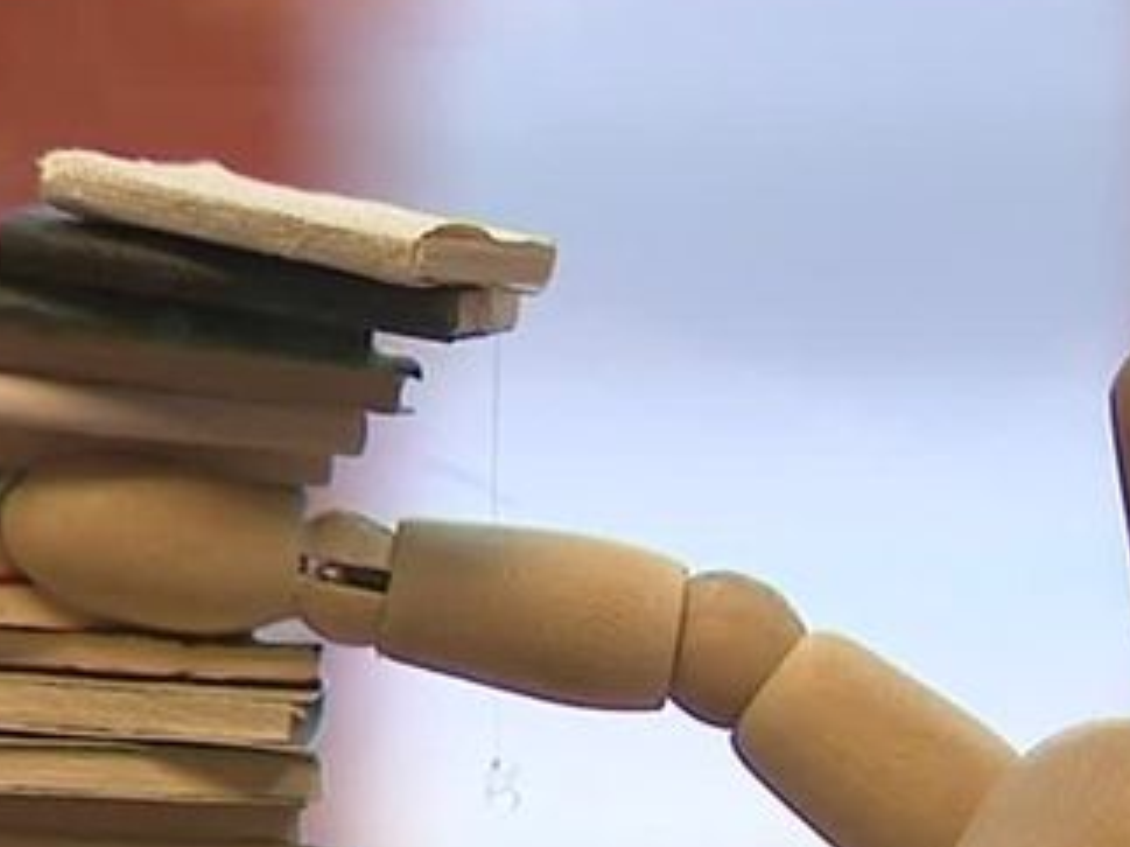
> I want the one farther from the camera, the dark green book near <229, 278> or the thin white thread.
the thin white thread
> What distance is point <648, 589> from the camera at? Answer in metres.
About 0.521 m.
> hey which is further back, point <316, 71> or point <1107, 614>
The farther one is point <316, 71>.
> depth of point <981, 159>
Answer in metres.
0.876 m from the camera.
